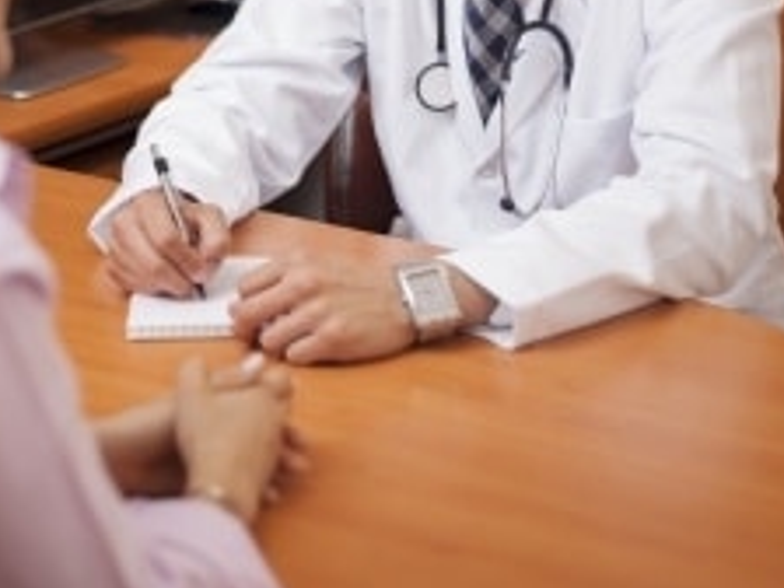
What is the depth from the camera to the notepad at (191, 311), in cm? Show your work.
Edges: (126, 338), (265, 258)
Physical span across the view ≈ 14.2 cm
Apparent span = √((265 - 126)² + (338 - 258)²) = 160 px
Focal length ≈ 2250 px
Depth = focal length · physical span / apparent span = 2250 · 14.2 / 160 = 199.7 cm
